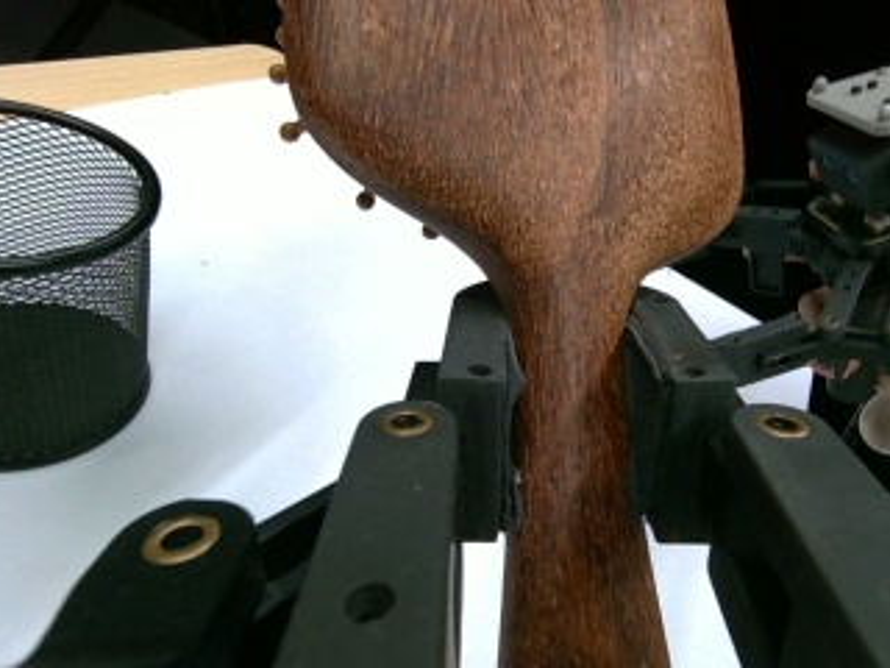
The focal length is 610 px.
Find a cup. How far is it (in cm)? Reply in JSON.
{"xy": [31, 276], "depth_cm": 16.5}
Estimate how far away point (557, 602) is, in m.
0.077
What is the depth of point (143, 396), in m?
0.251
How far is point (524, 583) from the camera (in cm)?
8.0
